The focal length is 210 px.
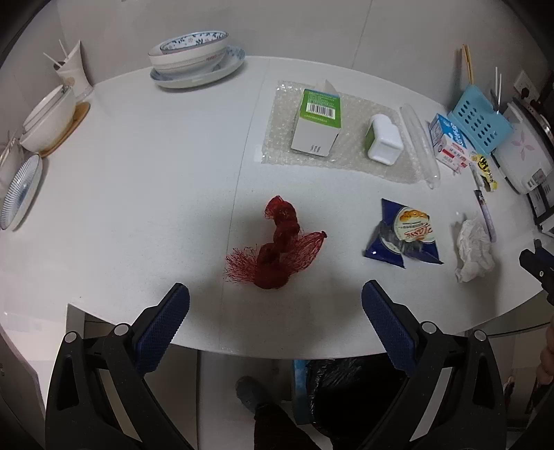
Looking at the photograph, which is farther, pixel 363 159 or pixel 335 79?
pixel 335 79

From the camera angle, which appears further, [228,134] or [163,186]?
[228,134]

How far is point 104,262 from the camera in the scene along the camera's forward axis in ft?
0.596

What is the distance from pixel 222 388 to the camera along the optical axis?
0.800 metres

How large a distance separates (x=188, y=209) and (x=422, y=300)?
278 mm

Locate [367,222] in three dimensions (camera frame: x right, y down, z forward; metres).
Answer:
(0.102, -0.005, 0.221)

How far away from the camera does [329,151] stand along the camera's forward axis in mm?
238

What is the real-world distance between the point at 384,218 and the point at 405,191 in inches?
2.61

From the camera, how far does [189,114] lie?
278 mm

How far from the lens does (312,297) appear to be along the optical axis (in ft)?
0.612

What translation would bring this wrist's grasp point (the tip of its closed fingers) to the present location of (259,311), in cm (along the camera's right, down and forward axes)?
(-1.3, 4.0, 4.9)

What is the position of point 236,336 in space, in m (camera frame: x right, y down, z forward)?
(-0.034, 0.096, 0.169)

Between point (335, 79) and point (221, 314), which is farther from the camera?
point (335, 79)

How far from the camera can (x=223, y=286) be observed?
0.186 meters

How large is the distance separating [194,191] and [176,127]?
0.415 feet

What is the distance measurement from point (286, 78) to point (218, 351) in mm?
437

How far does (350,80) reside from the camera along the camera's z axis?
1.182 feet

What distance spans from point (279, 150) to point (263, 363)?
96.3cm

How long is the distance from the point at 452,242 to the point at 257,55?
53.6 cm

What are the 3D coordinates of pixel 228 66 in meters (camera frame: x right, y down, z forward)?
(-0.083, -0.286, 0.295)

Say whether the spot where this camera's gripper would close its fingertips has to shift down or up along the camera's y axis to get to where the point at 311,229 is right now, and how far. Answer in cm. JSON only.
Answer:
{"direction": "up", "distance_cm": 3.3}

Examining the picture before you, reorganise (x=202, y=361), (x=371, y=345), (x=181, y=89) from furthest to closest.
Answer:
(x=202, y=361) → (x=181, y=89) → (x=371, y=345)

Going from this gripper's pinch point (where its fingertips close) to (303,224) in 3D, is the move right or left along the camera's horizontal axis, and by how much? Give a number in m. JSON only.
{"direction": "right", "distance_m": 0.029}

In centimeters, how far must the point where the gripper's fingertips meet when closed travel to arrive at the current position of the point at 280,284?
5.4

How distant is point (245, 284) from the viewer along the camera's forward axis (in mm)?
188

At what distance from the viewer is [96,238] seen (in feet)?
0.627

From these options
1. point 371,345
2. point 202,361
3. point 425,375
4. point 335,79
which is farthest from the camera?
point 202,361
